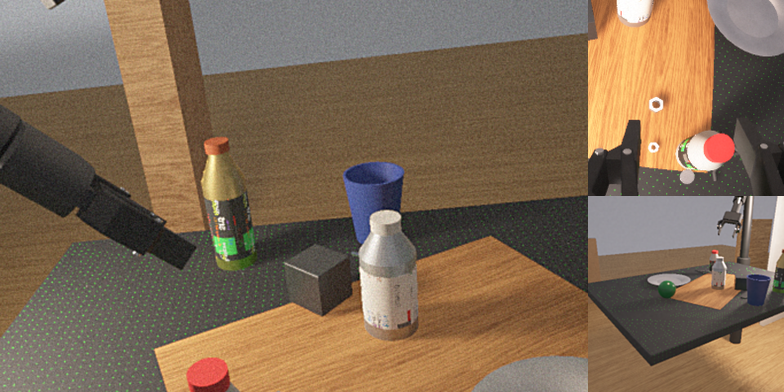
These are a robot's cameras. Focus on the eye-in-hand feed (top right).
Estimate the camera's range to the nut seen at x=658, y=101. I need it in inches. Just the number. 14.8
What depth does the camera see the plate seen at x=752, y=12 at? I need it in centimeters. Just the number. 46.3
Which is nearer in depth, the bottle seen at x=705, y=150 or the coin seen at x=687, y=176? bottle
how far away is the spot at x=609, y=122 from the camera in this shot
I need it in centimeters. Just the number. 35.9
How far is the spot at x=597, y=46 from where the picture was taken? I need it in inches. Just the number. 15.0
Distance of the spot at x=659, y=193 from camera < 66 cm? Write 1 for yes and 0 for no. 1
